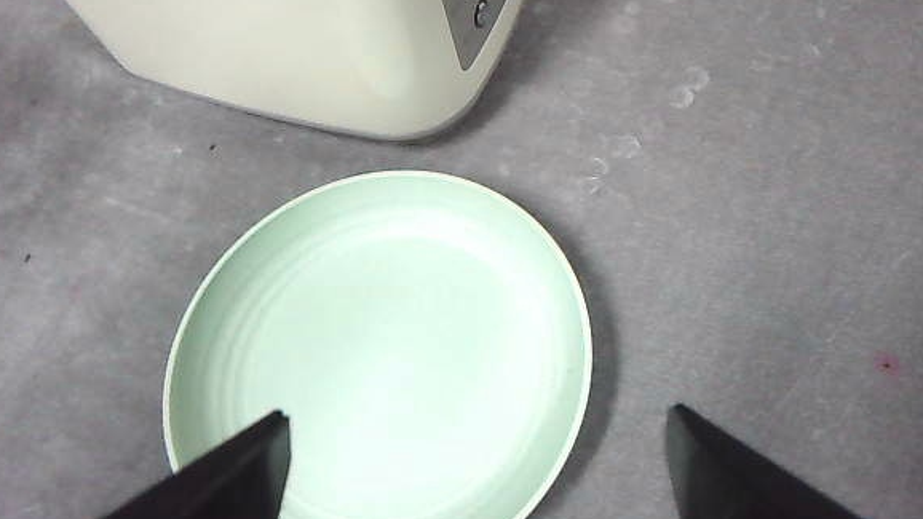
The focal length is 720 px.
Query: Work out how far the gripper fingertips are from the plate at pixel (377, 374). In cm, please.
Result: 23.3 centimetres.
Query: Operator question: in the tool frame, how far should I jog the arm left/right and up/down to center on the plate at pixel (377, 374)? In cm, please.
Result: 4.9 centimetres to the left, 10.7 centimetres down.
